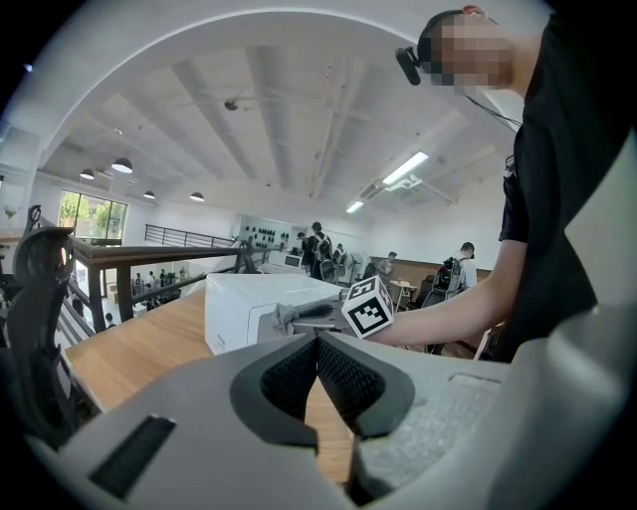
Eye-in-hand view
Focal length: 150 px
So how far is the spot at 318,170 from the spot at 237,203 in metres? 3.55
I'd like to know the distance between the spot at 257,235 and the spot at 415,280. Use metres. 5.73
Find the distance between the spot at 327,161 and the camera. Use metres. 3.38
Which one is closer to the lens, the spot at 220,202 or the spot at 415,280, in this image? spot at 415,280
